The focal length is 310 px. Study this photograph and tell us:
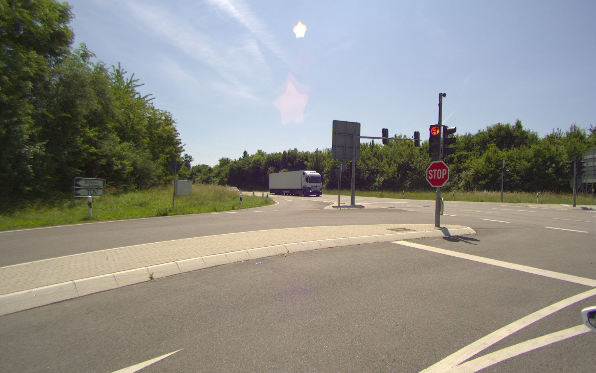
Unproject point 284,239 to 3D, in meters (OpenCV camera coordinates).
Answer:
(-0.39, 1.20, 7.59)

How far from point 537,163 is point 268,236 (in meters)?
50.9

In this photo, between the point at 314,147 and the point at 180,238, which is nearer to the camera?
the point at 180,238

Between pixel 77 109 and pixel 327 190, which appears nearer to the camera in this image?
pixel 77 109

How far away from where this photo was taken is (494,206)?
2166cm

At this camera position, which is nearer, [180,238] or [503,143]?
[180,238]

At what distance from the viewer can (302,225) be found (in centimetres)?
1014

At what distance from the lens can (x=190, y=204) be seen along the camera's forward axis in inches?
791

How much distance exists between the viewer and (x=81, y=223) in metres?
11.5

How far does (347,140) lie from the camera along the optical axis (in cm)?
2524

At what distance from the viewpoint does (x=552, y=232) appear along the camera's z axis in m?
10.5

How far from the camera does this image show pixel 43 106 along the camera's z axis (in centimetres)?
1582

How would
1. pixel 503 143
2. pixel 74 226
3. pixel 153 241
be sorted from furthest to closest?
pixel 503 143, pixel 74 226, pixel 153 241

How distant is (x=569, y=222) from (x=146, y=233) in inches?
660

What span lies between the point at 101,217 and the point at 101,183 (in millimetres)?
4311

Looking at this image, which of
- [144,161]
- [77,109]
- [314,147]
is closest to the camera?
[77,109]

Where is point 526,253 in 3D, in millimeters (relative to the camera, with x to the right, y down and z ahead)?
(5174, 1418, 7001)

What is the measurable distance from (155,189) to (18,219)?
9.49m

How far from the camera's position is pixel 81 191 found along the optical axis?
15.6 metres

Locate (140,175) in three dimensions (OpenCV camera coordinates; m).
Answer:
(-11.41, -0.90, 21.87)

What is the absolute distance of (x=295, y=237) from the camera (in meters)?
7.85

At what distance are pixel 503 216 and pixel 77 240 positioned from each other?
709 inches

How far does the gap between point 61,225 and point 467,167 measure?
54903 mm
